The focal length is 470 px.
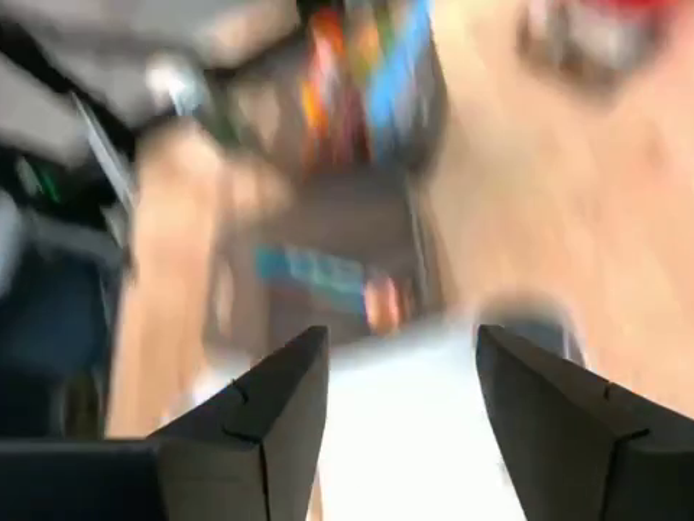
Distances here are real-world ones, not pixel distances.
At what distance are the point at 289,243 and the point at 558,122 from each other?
288 millimetres

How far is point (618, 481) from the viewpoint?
57 millimetres

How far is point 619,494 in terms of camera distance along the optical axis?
2.23 inches

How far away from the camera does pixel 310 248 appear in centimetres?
49.4

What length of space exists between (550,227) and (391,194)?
154 millimetres

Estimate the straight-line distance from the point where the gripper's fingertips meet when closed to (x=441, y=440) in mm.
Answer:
264

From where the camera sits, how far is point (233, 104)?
0.70 m

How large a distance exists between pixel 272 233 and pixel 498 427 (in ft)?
1.47

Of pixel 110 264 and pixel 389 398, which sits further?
pixel 110 264

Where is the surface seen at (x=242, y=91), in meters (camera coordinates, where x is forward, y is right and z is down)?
(0.692, -0.154, -0.248)

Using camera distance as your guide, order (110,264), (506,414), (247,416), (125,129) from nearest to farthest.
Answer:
(247,416) < (506,414) < (125,129) < (110,264)

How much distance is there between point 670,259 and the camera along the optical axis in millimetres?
325

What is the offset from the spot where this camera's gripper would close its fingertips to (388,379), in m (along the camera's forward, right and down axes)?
(0.211, 0.016, 0.062)

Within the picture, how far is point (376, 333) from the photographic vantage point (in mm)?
411

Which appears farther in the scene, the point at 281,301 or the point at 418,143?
the point at 281,301

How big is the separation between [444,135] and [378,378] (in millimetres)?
273

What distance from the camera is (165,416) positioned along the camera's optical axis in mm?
493

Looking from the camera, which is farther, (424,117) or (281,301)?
(281,301)

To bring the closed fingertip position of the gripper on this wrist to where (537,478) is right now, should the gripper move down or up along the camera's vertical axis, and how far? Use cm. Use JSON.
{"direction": "down", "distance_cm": 1.7}

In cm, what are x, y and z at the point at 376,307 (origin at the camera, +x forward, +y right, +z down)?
(42.1, 2.7, 4.2)

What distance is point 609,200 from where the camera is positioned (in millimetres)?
365

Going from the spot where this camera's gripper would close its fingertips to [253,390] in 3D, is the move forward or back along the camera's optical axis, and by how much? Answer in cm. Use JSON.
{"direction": "back", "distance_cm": 3.7}

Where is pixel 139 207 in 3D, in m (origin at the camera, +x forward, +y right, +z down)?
(0.697, -0.307, -0.078)

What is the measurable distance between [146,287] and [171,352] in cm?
11.8

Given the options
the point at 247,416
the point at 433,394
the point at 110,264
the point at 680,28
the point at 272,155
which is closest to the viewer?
the point at 247,416

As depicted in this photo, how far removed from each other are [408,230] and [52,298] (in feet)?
3.82

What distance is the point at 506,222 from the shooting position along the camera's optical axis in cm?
40.1
